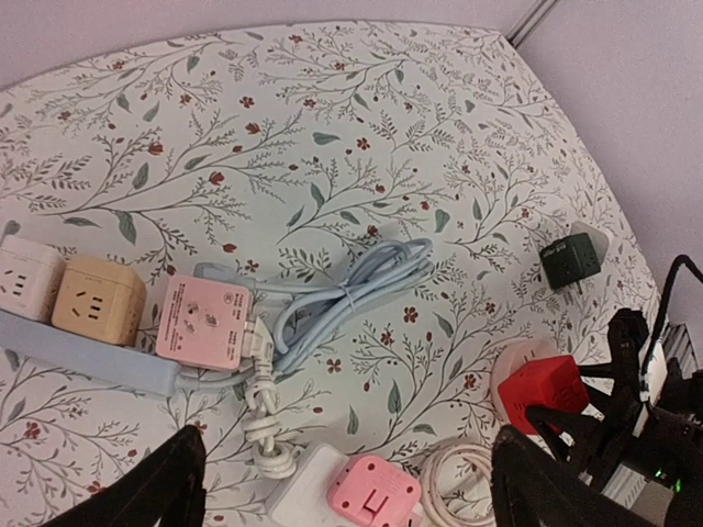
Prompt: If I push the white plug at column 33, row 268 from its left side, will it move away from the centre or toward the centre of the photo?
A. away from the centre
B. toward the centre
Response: B

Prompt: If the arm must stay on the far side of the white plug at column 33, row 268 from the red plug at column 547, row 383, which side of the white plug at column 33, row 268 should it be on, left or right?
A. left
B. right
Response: A

